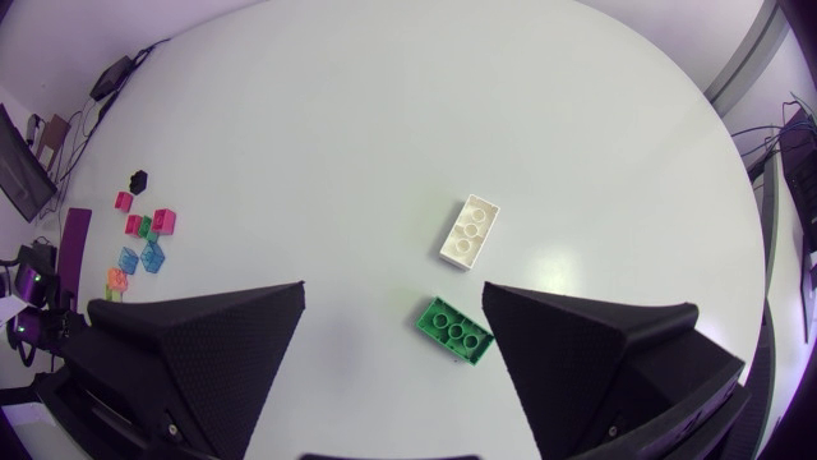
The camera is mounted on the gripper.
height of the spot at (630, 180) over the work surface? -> 0.0 centimetres.
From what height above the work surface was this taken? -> 27.1 centimetres.
